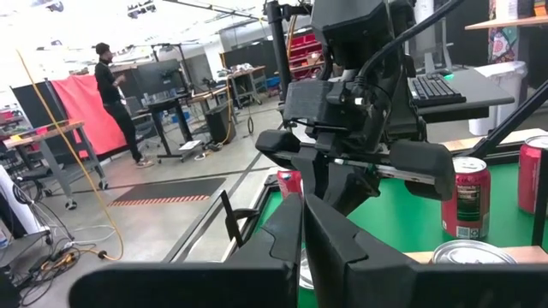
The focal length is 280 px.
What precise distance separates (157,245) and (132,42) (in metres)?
4.453

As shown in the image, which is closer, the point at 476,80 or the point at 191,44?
the point at 476,80

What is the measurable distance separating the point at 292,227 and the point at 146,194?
368.7 cm

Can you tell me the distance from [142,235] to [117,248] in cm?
21.4

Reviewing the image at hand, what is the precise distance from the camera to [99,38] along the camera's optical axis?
16.420ft

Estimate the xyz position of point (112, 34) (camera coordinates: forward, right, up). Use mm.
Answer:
(5076, -3029, 2256)

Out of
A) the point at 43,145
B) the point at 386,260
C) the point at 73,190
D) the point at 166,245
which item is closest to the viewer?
the point at 386,260

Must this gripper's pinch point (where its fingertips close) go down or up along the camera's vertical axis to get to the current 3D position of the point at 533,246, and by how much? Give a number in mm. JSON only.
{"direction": "down", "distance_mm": 95}

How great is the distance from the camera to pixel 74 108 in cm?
462.2

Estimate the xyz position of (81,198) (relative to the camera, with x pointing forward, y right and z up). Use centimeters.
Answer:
(380.0, -269.3, -57.4)

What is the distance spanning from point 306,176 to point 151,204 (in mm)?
3186

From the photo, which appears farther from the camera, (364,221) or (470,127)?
(470,127)

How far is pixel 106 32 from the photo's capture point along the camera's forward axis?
503.4 centimetres

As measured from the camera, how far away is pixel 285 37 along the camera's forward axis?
3.697ft

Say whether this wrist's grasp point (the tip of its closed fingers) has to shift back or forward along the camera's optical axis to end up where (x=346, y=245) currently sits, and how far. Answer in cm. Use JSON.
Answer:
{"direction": "back", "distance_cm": 4.5}

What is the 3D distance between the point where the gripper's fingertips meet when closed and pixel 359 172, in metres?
0.135

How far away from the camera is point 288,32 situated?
3.694ft

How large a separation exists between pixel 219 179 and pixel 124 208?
1121 millimetres

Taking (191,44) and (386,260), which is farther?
(191,44)

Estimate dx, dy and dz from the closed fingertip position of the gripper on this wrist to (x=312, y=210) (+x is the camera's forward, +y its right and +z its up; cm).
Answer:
(-2.3, 0.1, 0.2)

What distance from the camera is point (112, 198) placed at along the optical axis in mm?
3561

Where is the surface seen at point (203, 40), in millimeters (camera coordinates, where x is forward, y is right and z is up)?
(5432, -1437, 2282)

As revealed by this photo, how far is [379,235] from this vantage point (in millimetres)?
498

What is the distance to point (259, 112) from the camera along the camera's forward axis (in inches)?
220.06

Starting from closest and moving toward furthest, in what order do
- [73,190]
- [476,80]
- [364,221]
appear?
[364,221] < [476,80] < [73,190]

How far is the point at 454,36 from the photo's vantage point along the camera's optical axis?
11.374 feet

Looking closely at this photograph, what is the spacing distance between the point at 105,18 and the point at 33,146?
2712mm
